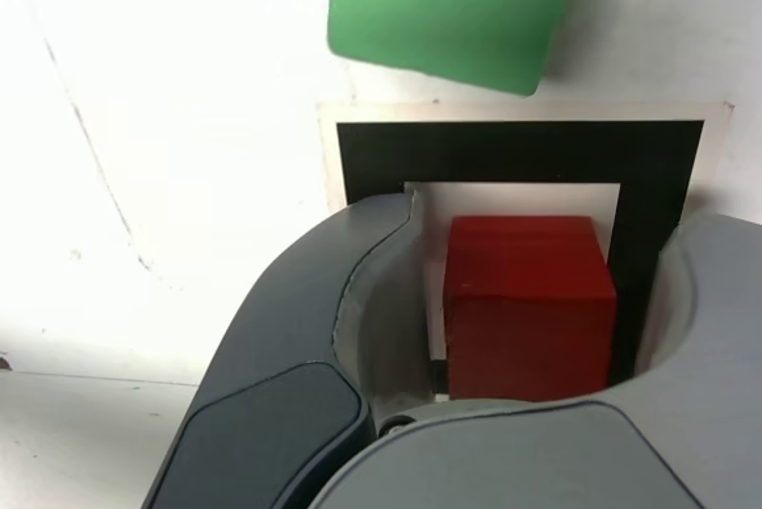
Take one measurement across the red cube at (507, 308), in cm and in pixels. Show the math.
True size ~ 4.0 cm
Edge pixels: (444, 308), (615, 308)
Size in the image = 615 - 444 = 171 px
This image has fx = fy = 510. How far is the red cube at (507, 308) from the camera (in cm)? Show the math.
Distance from the camera = focal length * true size / size in the image = 510 * 4.0 / 171 = 11.9 cm
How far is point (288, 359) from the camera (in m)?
0.08
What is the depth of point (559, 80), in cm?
13.1
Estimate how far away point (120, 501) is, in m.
0.27
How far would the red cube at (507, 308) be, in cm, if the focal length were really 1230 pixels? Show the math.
Distance from the camera = focal length * true size / size in the image = 1230 * 4.0 / 171 = 28.8 cm
